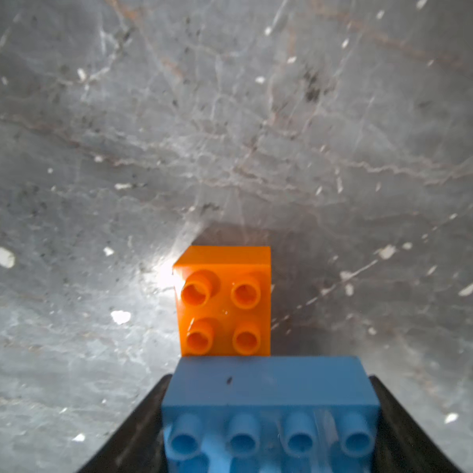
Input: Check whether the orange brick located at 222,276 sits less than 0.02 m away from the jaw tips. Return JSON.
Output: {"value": false}
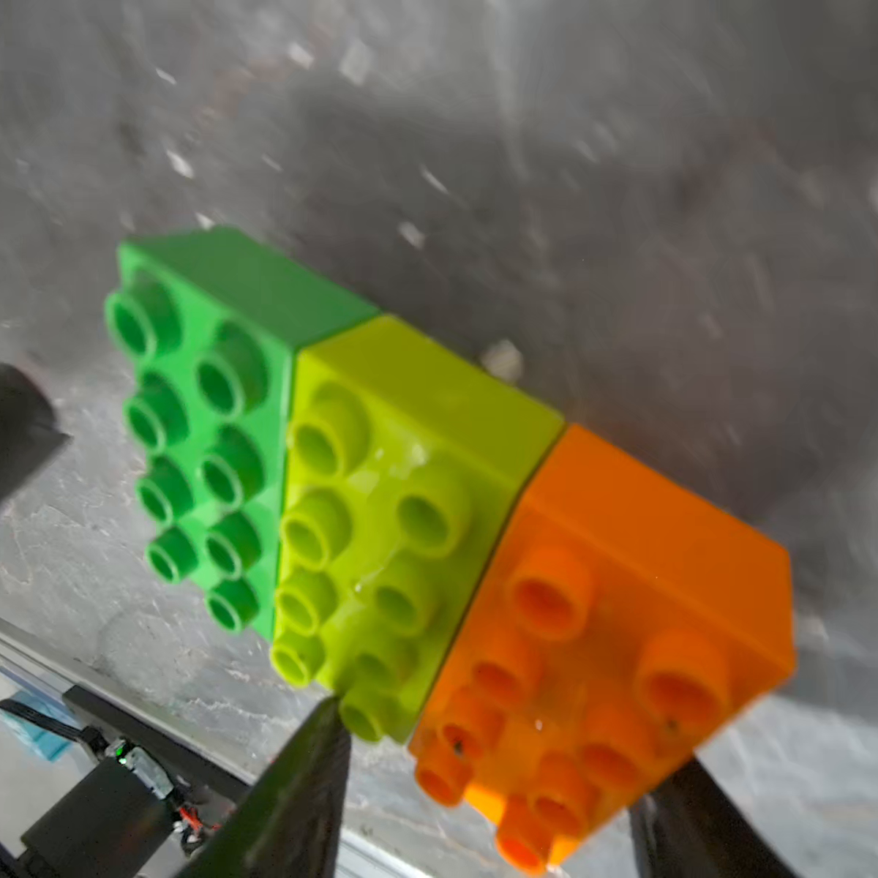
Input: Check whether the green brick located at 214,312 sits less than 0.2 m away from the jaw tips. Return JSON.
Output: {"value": true}
